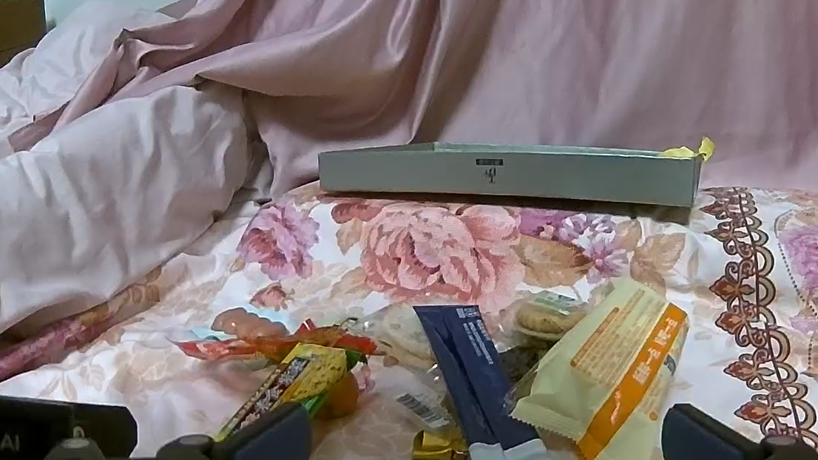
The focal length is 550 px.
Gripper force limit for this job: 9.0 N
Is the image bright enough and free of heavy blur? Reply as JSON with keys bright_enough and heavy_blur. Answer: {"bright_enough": true, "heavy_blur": false}
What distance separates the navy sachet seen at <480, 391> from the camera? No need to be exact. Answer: 0.29 meters
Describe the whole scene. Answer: A pile of assorted wrapped packets lies on floral bedding, with a shallow grey-green box behind it. Pink fabric hangs across the back and a pale, puffy cover is bunched on the left. Dark gripper parts show along the bottom edge.
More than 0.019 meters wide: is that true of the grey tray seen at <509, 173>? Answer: Yes
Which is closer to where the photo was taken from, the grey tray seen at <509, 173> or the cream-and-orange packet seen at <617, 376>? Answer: The cream-and-orange packet
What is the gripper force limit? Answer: 9.0 N
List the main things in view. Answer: Wrapped snack packets, a shallow box, floral bedding, pink fabric, gripper parts
